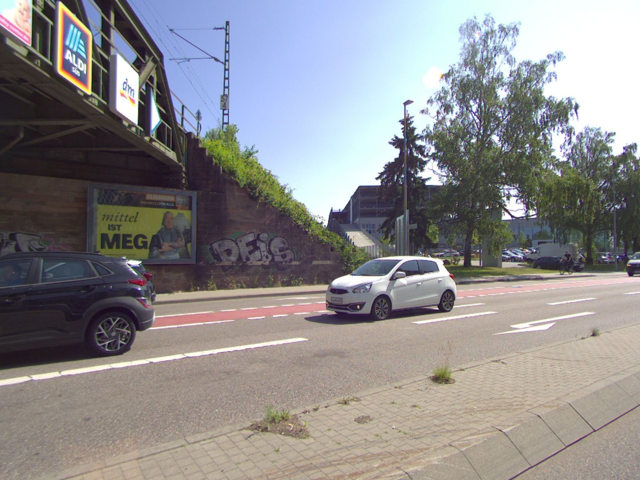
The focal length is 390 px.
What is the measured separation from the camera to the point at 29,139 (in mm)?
12617

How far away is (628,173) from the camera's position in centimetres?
4309

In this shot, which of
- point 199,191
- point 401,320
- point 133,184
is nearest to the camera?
point 401,320

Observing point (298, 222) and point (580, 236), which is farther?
point (580, 236)

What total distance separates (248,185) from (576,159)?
4880 centimetres

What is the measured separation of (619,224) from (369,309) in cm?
4716

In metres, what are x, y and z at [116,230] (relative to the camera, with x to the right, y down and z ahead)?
(-7.49, -0.33, 14.25)

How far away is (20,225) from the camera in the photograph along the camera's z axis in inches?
501

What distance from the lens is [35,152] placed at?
1407cm

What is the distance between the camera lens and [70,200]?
44.6 ft

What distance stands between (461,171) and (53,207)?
3014cm

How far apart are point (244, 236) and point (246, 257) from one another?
0.90 metres

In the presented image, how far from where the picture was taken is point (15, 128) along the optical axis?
13.0 metres

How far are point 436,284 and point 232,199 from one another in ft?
32.9

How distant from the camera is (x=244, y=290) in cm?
1577

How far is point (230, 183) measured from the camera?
1723cm

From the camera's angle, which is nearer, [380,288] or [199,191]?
[380,288]

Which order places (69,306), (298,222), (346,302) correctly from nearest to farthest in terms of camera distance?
(69,306)
(346,302)
(298,222)

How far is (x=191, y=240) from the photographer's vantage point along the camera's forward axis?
51.9 feet

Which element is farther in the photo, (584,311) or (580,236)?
(580,236)

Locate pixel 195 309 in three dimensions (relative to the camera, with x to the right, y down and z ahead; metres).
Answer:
(-3.48, 1.87, 10.91)

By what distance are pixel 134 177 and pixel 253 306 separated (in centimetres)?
886

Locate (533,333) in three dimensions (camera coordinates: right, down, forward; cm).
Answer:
(375, 157, 709)
